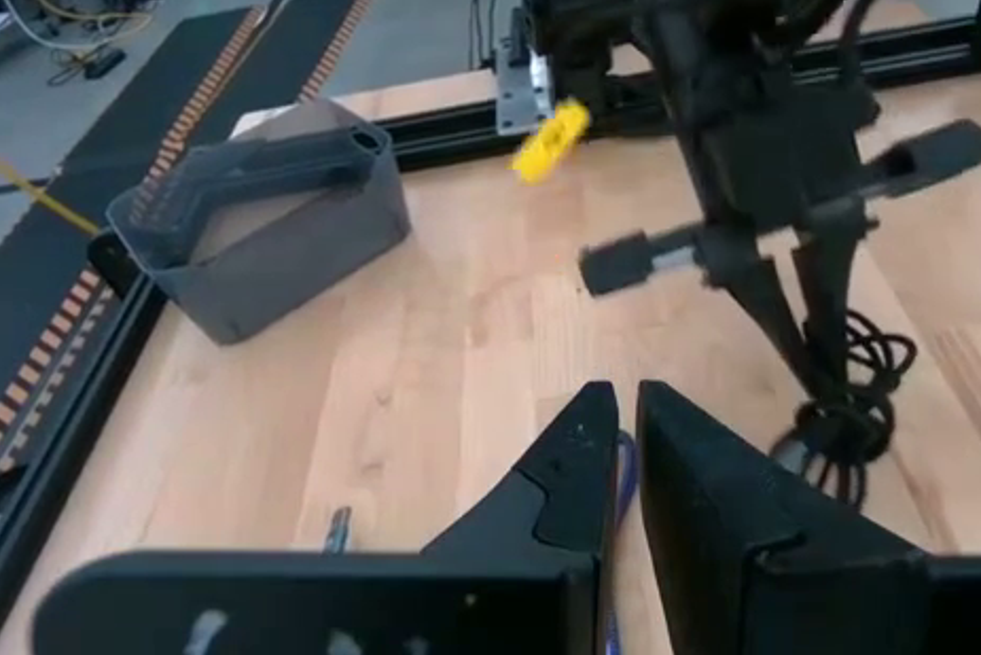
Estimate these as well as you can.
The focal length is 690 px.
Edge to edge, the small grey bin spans 19.4 centimetres.
